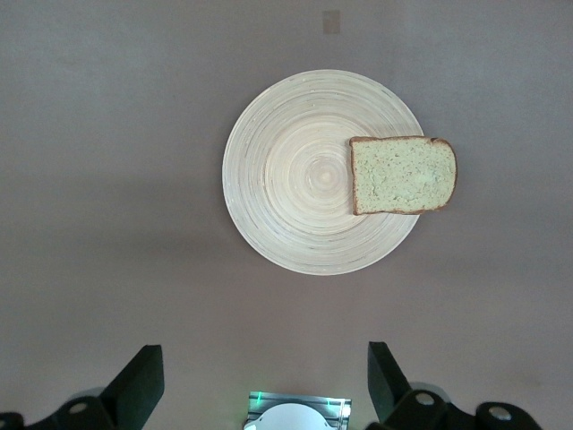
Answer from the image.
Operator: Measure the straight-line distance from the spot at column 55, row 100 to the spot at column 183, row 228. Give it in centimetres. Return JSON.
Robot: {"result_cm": 27.4}
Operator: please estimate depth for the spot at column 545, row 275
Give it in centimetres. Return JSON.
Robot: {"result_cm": 57.8}
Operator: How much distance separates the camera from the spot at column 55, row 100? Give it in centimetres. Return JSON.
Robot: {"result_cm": 52.9}
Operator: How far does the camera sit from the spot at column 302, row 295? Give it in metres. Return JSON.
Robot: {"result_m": 0.606}
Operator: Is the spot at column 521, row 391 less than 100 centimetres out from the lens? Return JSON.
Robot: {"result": true}
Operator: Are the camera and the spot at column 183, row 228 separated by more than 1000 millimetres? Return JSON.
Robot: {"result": false}
